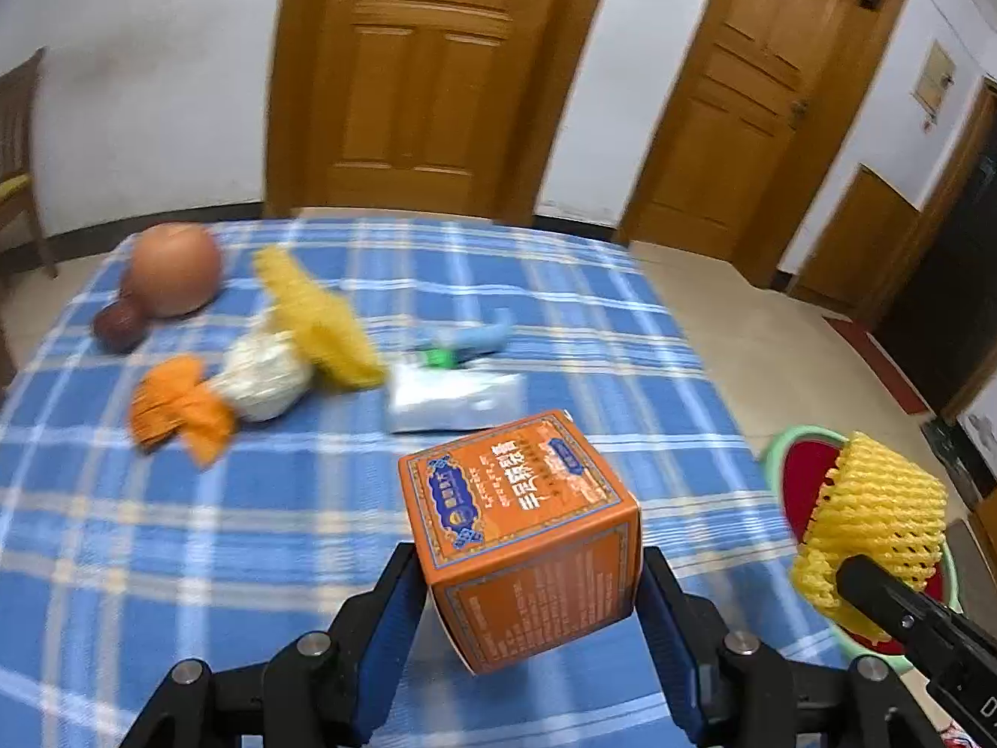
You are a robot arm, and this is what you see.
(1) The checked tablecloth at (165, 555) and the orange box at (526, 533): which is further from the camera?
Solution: the checked tablecloth
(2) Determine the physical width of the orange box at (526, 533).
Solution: approximately 4.6 cm
